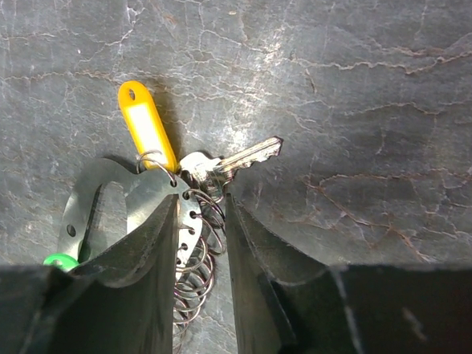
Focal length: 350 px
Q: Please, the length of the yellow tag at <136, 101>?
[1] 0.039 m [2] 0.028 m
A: 1
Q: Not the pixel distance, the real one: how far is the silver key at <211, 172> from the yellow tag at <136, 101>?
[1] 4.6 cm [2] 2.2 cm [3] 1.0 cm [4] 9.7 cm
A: 1
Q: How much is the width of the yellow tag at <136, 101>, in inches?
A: 0.6 in
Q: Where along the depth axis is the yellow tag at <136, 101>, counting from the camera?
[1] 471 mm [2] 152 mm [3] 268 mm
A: 2
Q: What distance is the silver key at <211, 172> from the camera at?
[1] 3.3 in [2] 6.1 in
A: 2
